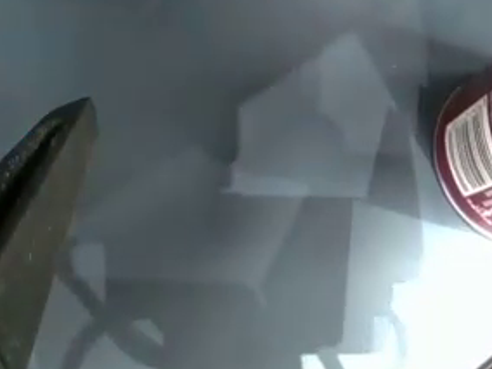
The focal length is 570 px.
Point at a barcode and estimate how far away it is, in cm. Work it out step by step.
Pixel: (475, 160)
Edges: (464, 113), (484, 187)
Size in pixels = sqrt((484 - 464)^2 + (187 - 113)^2) = 77 px
True size ≈ 2.3 cm
Distance = focal length * true size / size in pixels = 570 * 2.3 / 77 = 17.0 cm
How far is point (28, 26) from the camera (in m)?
0.213
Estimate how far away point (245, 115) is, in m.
0.207
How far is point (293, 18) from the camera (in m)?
0.216
